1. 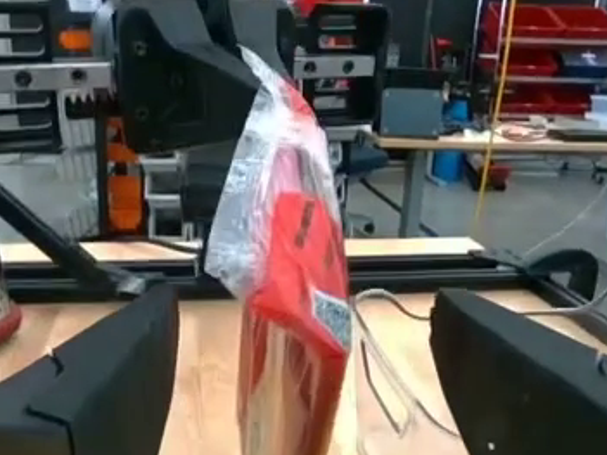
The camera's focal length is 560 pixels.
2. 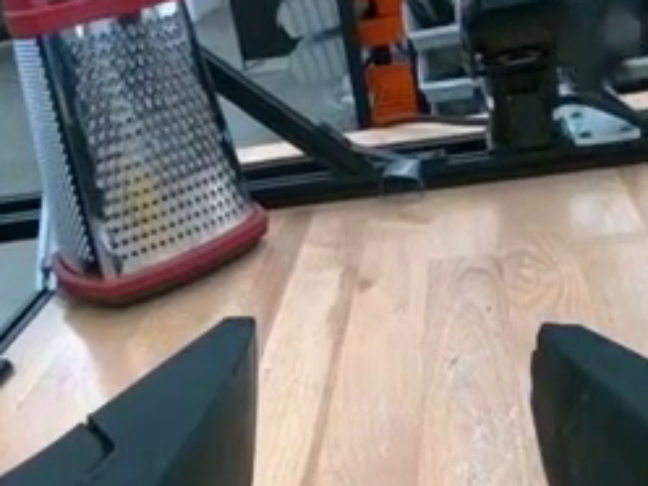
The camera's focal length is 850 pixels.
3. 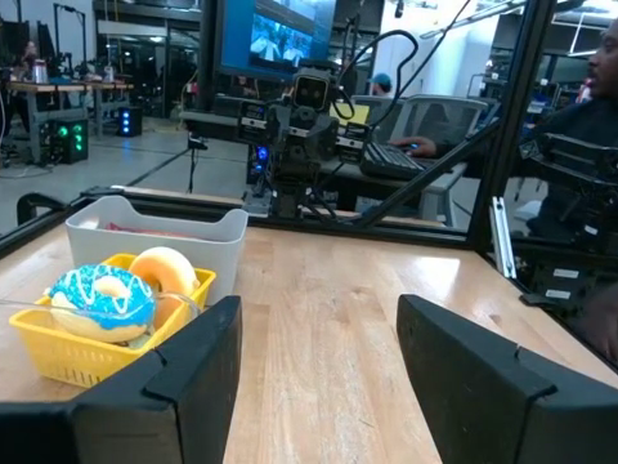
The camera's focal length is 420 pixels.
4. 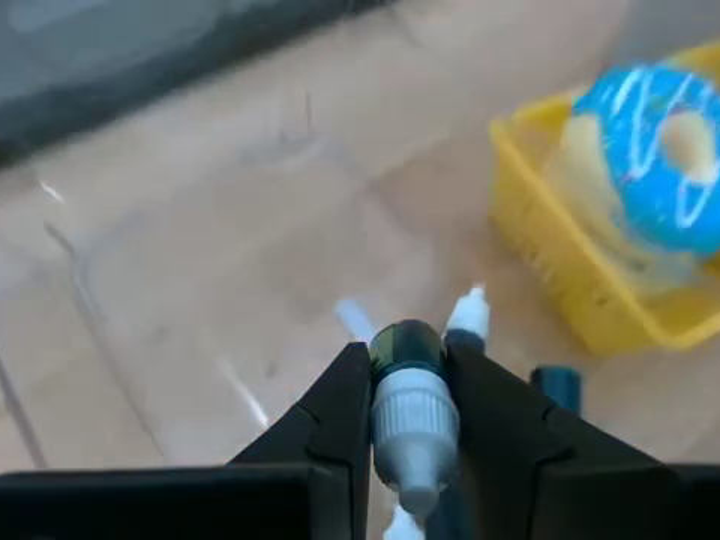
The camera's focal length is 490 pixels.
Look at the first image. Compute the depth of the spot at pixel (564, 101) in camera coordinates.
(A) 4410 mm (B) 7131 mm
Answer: A
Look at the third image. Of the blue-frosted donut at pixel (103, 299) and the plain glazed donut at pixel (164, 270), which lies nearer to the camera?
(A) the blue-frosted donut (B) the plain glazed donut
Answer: A
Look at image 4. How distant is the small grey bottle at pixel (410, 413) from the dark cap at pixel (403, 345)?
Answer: 21 mm
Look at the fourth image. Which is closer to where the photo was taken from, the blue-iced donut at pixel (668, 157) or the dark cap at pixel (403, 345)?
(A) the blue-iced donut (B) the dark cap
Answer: B
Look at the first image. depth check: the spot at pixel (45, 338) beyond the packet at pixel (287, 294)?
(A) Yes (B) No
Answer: A
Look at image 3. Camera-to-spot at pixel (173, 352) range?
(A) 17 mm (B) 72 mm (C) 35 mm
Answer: B
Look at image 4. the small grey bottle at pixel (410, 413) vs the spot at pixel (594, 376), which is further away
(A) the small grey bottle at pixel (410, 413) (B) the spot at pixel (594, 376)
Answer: B
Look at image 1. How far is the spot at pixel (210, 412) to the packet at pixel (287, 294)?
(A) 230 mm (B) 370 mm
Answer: B
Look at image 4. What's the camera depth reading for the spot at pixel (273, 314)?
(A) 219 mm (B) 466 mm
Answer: A
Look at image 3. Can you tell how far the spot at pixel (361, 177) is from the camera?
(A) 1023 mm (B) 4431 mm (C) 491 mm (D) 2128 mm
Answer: A
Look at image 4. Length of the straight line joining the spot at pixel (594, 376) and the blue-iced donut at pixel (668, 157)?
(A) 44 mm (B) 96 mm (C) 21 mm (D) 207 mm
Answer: B
